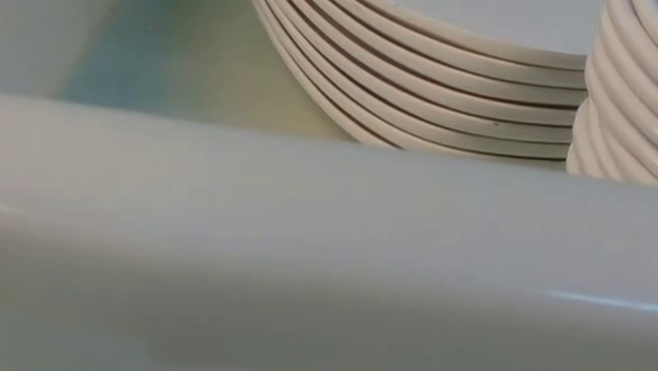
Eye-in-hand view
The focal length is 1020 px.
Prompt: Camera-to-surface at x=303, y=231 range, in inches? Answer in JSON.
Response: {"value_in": 4.3}

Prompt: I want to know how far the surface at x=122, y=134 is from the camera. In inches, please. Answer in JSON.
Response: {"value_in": 4.8}

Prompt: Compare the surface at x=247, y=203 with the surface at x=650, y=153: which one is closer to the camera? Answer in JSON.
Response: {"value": "surface at x=247, y=203"}

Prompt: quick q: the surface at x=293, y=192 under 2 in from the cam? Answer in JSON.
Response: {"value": false}

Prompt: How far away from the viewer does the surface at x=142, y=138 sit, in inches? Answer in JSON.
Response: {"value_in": 4.8}

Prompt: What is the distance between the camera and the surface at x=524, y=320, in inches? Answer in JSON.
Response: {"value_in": 4.2}

